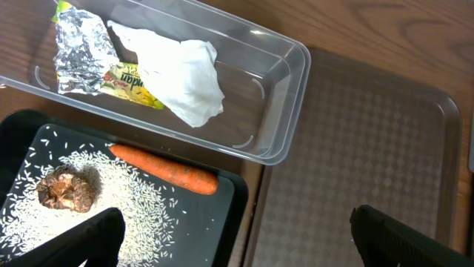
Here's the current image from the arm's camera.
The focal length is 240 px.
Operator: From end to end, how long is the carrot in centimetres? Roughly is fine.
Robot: approx. 13 cm
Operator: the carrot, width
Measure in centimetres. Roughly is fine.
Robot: approx. 2 cm
